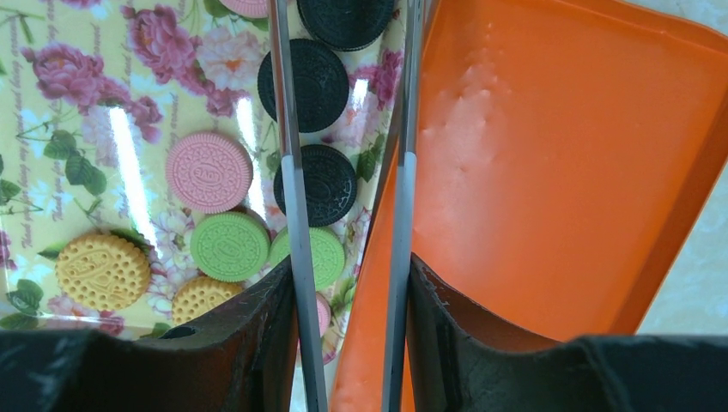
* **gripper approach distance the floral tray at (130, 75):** 4 inches
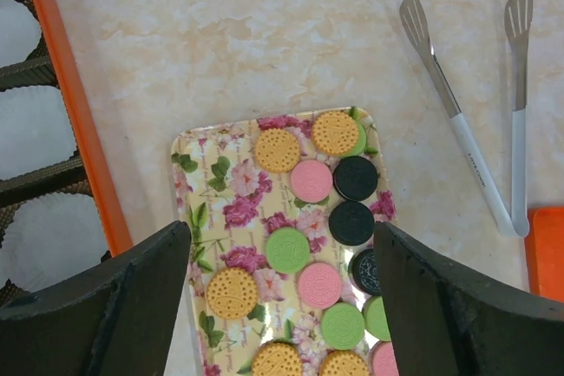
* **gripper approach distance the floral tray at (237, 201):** 6 inches
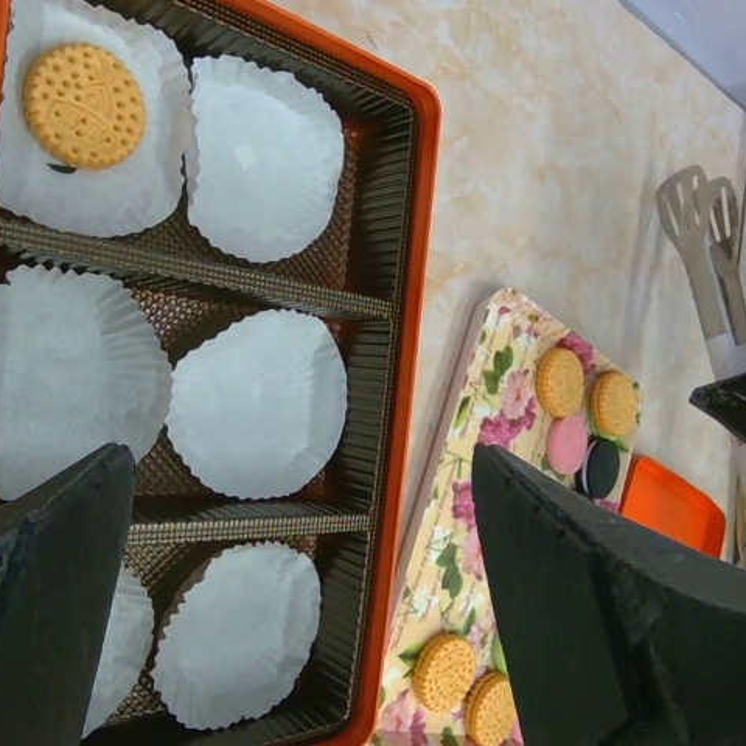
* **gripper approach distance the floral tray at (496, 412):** 7 inches
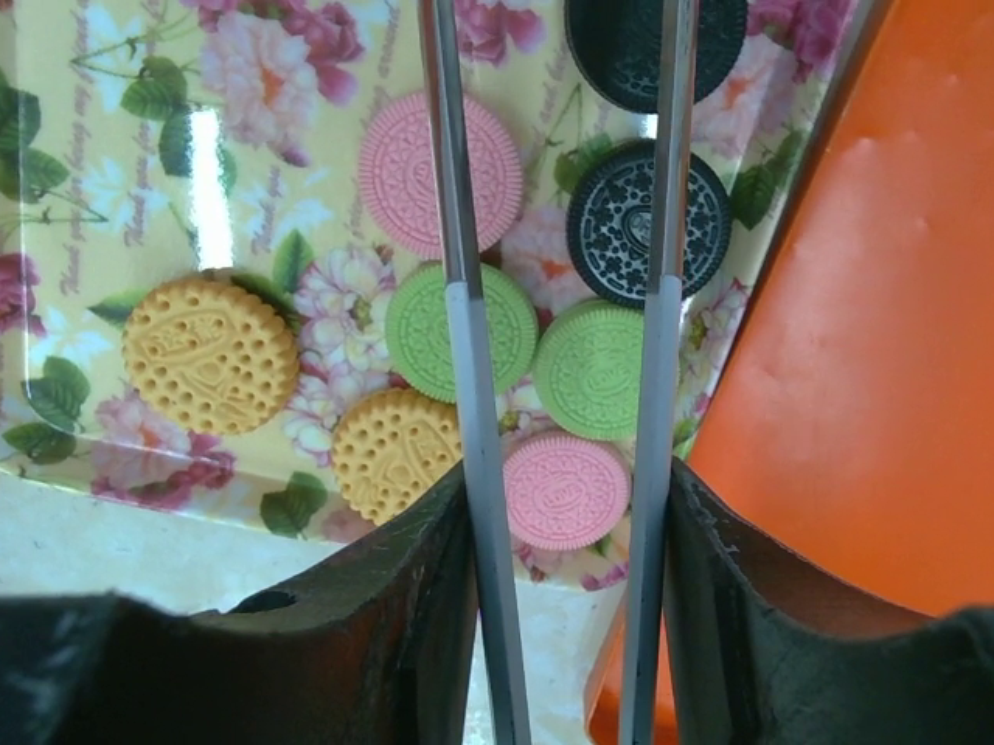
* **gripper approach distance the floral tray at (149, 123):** 3 inches
